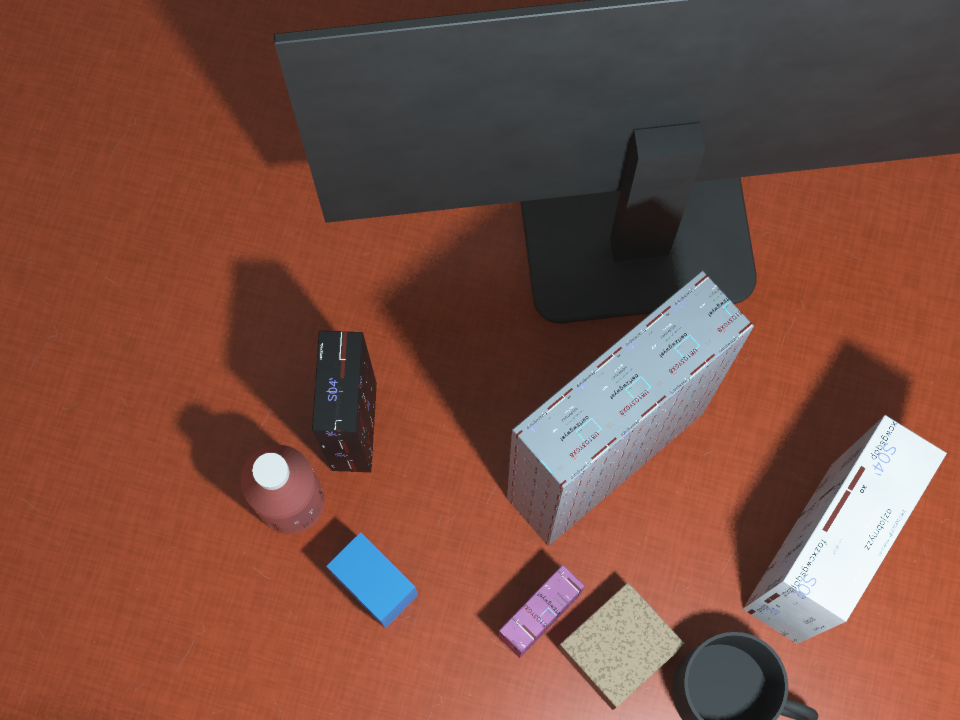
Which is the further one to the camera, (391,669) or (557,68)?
(391,669)

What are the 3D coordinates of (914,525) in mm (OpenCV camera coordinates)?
(410, 156, 1535)

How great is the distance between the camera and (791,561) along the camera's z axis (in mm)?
1343

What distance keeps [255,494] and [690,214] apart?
1.689ft

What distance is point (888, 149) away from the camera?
57.22 inches

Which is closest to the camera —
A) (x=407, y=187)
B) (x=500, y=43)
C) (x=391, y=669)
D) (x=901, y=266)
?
(x=500, y=43)

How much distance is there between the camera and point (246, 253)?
160.5 centimetres

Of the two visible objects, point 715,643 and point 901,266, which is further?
point 901,266

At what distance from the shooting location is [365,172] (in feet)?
4.471

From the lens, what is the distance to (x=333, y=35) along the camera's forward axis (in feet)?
3.663

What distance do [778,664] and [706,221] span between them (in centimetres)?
44.5

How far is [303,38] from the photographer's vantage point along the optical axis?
1.116 metres

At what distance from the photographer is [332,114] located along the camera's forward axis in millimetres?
1240

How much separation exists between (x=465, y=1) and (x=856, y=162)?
450 millimetres

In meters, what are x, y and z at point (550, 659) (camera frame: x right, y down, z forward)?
(0.065, 0.277, 1.504)

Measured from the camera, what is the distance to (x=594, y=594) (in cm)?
151.9

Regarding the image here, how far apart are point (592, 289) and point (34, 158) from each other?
0.574 meters

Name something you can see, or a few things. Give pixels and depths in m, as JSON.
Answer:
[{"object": "box", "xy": [845, 532], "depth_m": 1.317}]
